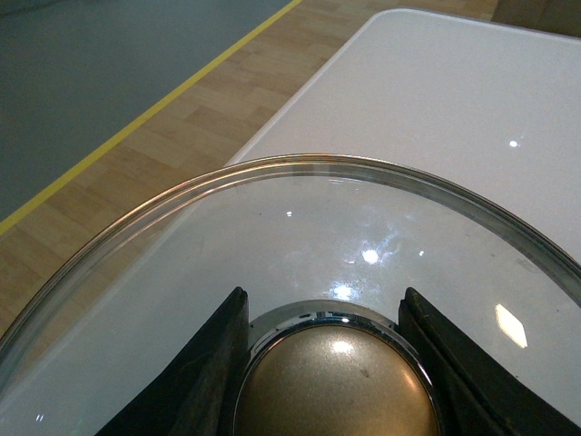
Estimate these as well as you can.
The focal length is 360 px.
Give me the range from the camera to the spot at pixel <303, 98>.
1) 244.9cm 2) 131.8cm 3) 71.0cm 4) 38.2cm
4) 38.2cm
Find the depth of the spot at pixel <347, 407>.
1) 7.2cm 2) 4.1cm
1) 7.2cm
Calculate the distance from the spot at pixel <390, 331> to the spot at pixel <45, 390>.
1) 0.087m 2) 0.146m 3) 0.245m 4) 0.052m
2) 0.146m
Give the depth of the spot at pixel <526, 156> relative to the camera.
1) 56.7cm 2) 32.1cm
2) 32.1cm
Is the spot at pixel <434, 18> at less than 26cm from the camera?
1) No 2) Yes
1) No
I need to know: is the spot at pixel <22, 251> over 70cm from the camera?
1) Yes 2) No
1) Yes
